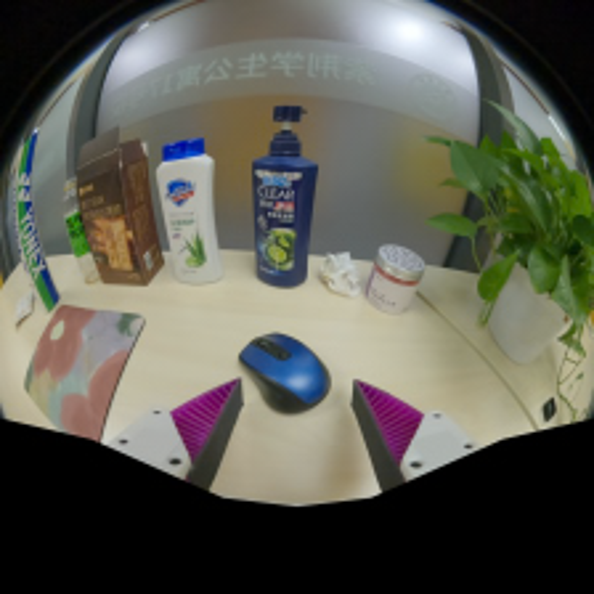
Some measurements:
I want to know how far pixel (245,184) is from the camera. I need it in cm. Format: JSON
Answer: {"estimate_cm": 41.4}
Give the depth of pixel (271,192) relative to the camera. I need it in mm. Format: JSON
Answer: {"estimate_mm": 239}
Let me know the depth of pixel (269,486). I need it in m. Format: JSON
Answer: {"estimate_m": 0.134}
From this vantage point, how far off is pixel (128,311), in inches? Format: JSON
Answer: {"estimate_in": 10.4}
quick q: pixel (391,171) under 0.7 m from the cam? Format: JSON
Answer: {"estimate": true}
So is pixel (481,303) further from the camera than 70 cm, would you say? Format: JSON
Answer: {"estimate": false}
